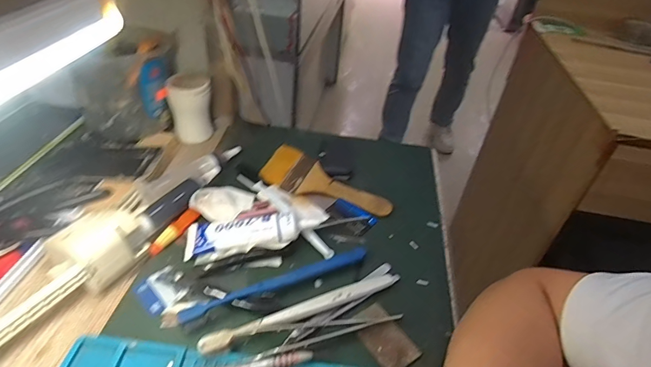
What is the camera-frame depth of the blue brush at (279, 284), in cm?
38.1
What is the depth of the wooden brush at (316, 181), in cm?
49.1
